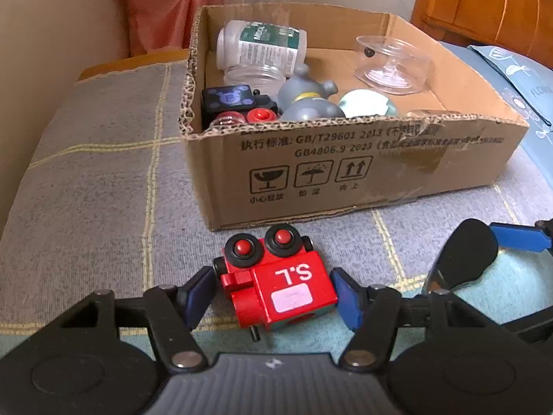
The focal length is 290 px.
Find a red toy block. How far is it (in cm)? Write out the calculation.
Pixel: (281, 289)
Endpoints: (229, 295), (319, 256)
Size in pixels = sqrt((319 - 229)^2 + (295 - 256)^2) = 98 px
Physical size: about 4.6 cm
Depth = focal length * physical size / size in pixels = 290 * 4.6 / 98 = 13.6 cm
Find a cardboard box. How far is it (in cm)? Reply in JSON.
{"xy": [356, 166], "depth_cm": 15.6}
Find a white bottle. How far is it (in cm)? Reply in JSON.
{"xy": [261, 45], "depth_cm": 23.6}
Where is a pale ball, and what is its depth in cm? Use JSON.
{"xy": [363, 104], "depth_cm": 21.1}
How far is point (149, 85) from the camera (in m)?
0.28
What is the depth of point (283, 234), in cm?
14.1
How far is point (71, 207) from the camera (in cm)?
17.9
